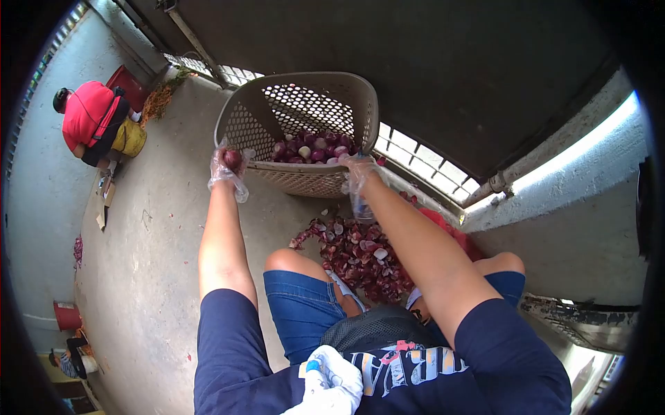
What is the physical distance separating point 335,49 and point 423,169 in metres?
0.53

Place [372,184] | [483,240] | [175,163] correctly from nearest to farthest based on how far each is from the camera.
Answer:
[372,184] → [483,240] → [175,163]

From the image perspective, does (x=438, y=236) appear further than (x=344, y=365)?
Yes

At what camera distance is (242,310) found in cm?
22.3

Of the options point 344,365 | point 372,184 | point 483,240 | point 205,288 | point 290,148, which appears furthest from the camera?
point 290,148

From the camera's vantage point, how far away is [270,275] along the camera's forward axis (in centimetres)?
42.2

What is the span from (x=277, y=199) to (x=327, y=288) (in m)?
0.54

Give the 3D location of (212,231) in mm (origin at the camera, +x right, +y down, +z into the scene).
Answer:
(-187, 34, 303)

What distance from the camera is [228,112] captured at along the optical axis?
541 millimetres

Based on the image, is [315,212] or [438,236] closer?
[438,236]

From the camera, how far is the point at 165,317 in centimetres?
85.1

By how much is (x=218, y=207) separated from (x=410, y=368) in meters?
0.39

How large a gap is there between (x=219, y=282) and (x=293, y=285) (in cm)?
18.4

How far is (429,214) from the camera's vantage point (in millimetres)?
608

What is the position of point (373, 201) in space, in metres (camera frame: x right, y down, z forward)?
(0.075, -0.017, 0.356)

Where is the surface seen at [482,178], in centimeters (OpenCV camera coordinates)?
(46.7, -9.9, 52.3)

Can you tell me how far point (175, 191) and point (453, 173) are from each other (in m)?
1.41

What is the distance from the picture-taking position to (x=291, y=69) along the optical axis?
65.1cm

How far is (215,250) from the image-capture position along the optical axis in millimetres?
275

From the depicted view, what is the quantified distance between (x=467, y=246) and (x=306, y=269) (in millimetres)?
596

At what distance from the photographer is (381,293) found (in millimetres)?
736

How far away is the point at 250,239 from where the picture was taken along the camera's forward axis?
844 mm
